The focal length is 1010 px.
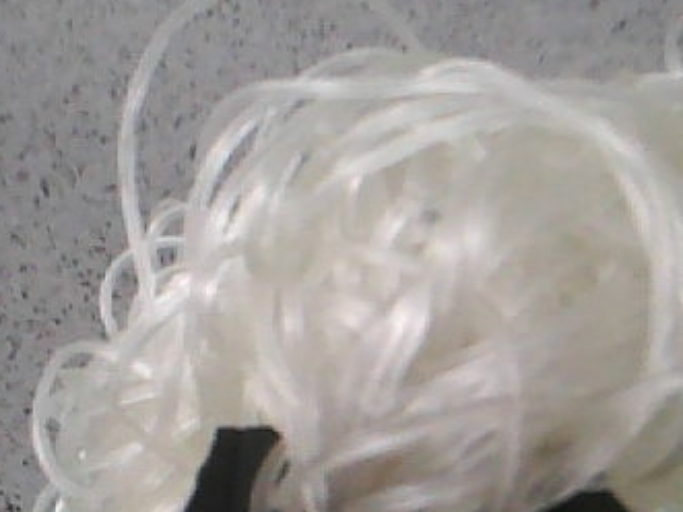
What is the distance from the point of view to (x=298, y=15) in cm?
35.5

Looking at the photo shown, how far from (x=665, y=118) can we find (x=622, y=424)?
0.046 m

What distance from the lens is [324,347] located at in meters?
0.109

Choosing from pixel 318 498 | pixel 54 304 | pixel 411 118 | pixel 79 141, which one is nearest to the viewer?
pixel 318 498

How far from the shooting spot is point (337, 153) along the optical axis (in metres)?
0.119

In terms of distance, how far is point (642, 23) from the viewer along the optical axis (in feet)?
1.103

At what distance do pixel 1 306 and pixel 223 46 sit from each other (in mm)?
115

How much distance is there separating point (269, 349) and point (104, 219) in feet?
0.732

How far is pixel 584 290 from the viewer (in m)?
0.109

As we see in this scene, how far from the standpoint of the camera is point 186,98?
13.50 inches

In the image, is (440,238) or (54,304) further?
(54,304)

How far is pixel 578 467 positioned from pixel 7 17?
0.325 meters

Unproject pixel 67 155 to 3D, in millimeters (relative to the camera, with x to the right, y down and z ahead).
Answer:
(-91, -33, 338)

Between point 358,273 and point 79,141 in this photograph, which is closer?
point 358,273

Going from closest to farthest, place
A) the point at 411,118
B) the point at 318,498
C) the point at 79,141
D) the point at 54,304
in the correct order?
the point at 318,498
the point at 411,118
the point at 54,304
the point at 79,141

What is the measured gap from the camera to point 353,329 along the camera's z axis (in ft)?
0.354

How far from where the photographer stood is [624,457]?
0.104 meters

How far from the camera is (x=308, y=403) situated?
0.349 feet

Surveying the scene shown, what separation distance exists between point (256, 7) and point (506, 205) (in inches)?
10.43

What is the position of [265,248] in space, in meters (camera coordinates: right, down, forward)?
(-0.009, -0.001, 0.120)

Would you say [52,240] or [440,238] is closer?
[440,238]

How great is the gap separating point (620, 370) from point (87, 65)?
28.7cm

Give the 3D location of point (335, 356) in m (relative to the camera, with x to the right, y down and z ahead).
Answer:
(-0.001, 0.011, 0.107)
